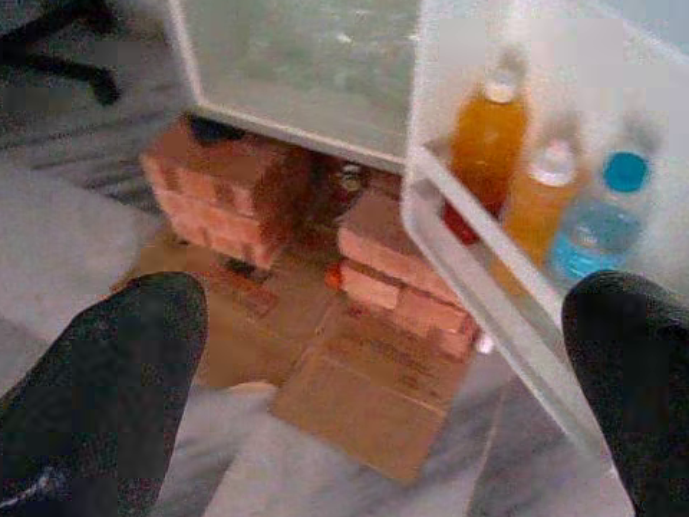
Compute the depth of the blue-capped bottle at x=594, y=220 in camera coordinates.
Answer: 458 millimetres.
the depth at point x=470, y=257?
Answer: 572 millimetres.
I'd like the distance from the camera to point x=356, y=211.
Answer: 837 millimetres.
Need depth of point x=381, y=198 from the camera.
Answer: 848 millimetres.
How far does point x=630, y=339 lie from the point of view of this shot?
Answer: 79 millimetres.
